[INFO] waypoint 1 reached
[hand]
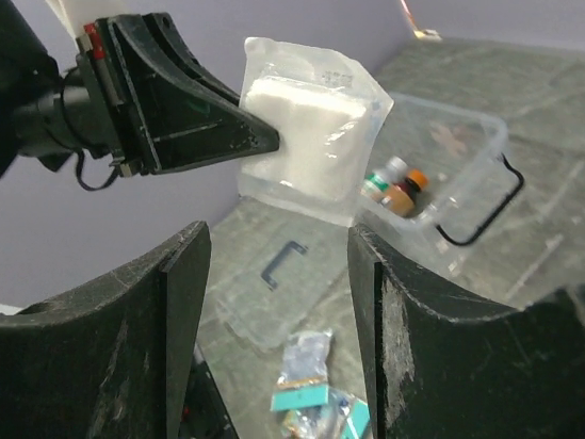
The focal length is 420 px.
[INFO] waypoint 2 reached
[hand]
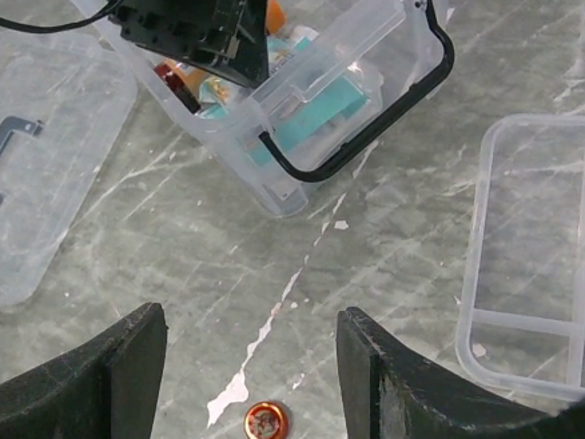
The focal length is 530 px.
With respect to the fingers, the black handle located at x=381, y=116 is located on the right.
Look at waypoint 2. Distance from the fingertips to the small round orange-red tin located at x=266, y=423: 18 cm.
